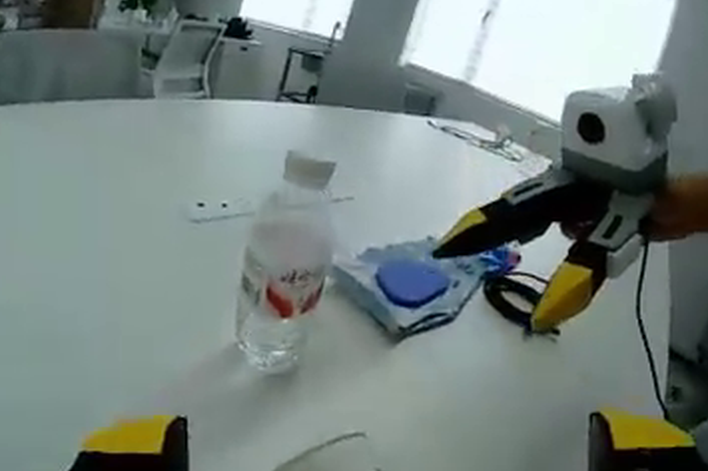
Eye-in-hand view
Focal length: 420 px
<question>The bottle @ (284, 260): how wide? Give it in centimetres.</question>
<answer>6.0 cm.</answer>
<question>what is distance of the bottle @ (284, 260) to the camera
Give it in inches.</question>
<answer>10.5 in.</answer>
